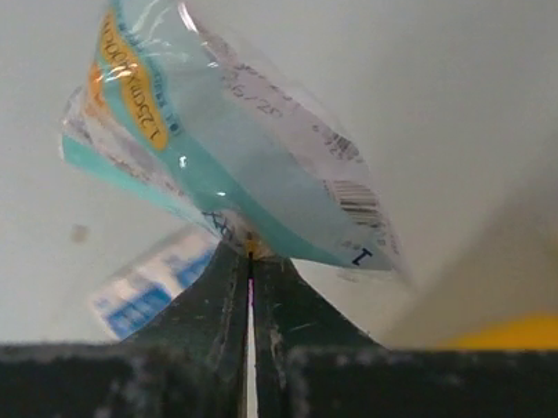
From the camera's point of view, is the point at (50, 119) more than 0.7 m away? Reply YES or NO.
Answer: NO.
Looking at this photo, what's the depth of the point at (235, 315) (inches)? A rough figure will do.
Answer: 4 in.
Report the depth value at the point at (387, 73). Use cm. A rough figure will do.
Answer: 33 cm.
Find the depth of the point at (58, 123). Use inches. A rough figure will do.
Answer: 13 in.
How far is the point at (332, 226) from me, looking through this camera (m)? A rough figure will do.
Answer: 0.11 m.
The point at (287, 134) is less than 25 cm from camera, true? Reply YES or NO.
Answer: YES.
